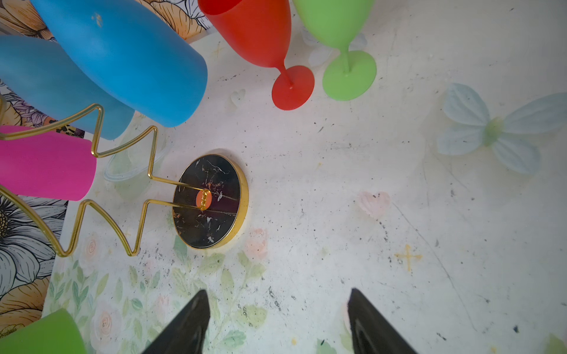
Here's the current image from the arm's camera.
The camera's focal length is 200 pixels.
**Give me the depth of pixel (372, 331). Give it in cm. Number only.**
6.8

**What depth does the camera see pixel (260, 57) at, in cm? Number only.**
23.1

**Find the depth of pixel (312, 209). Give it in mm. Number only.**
280

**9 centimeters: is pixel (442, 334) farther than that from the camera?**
yep

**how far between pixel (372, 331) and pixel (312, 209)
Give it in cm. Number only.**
21.3

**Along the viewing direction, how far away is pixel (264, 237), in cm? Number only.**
30.3

